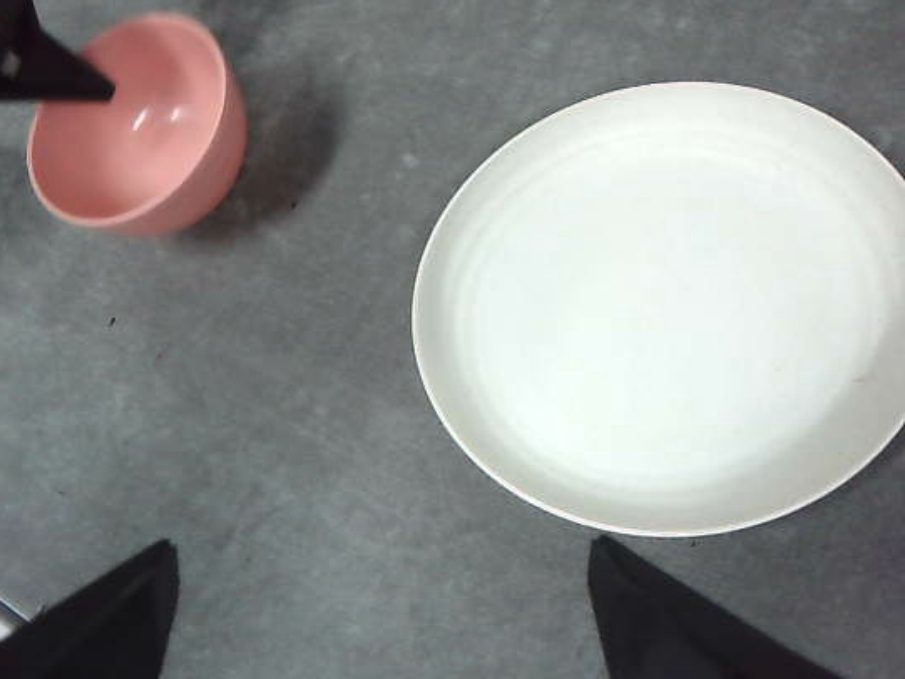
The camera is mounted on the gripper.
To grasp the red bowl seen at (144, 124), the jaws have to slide left.
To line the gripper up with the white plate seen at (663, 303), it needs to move 12 centimeters right.
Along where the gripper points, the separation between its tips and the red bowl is 36 centimeters.
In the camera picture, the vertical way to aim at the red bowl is up.
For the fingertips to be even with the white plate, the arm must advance 21 centimeters.
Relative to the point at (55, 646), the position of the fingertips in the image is higher.
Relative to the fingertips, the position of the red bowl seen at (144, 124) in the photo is higher.
